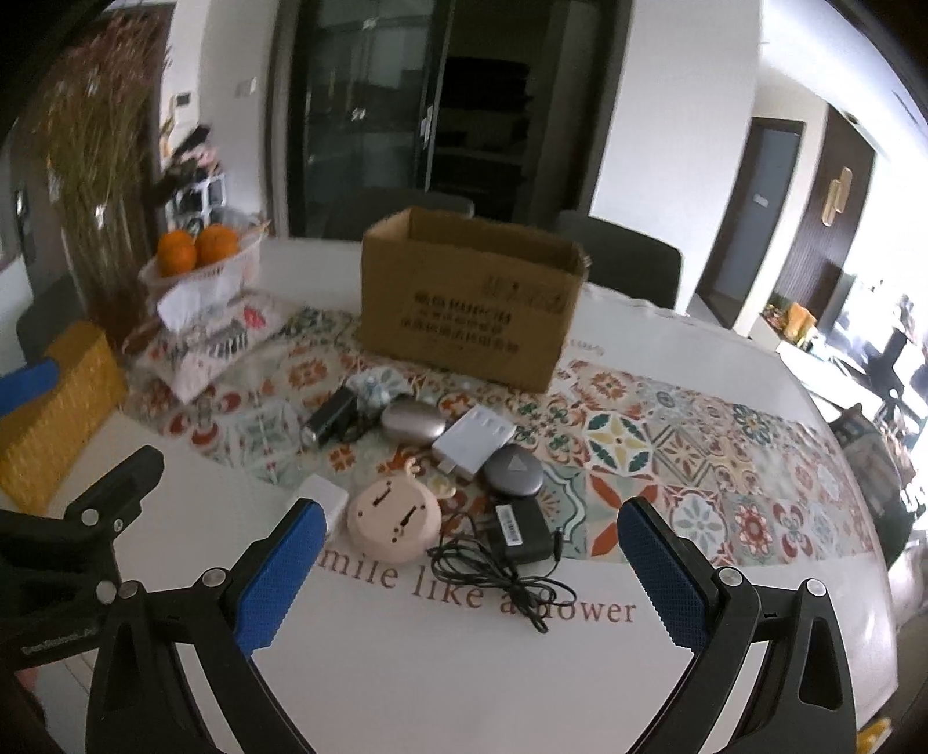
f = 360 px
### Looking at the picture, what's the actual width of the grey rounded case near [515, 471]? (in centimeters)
5.3 cm

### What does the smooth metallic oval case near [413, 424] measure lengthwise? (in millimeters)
62 mm

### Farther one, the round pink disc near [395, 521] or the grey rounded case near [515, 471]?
the grey rounded case

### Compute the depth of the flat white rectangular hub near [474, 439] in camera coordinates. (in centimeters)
33.4 cm

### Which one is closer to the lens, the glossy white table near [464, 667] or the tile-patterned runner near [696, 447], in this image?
the glossy white table

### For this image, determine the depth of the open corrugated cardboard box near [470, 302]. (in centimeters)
35.3 cm

